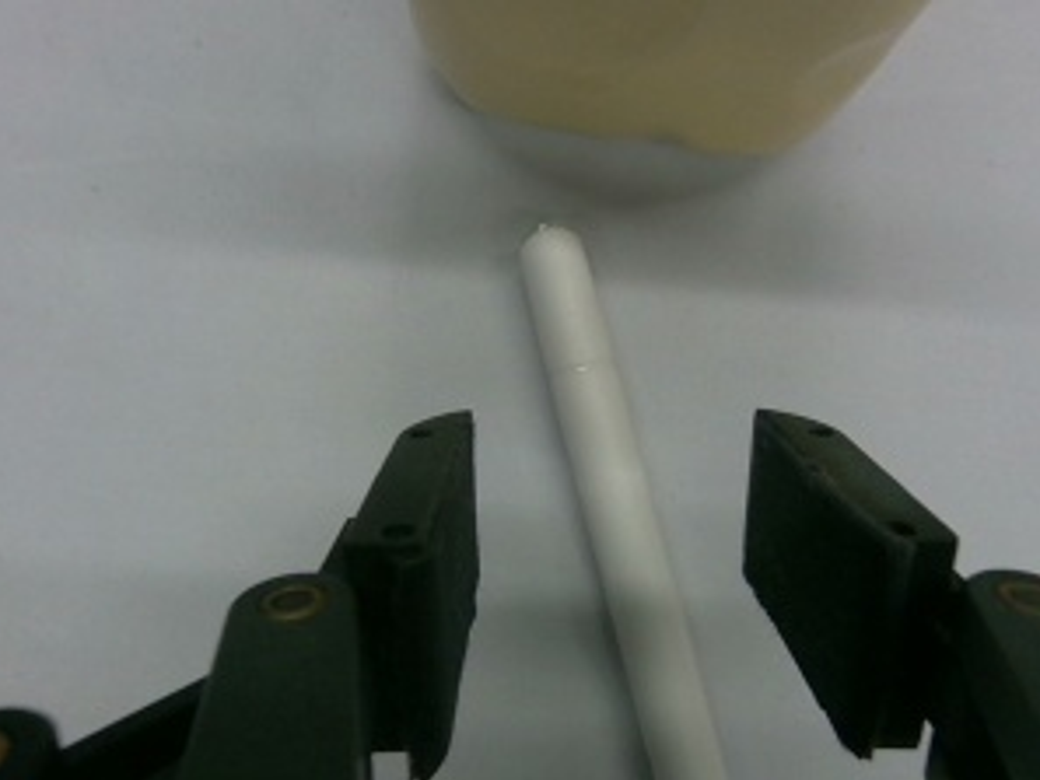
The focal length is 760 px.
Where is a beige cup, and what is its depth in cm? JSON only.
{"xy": [705, 75], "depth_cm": 12.0}
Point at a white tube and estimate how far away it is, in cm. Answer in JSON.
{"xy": [642, 596], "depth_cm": 13.6}
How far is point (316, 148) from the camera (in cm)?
15.3
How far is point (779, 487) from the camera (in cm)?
9.3
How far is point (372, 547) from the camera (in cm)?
7.3
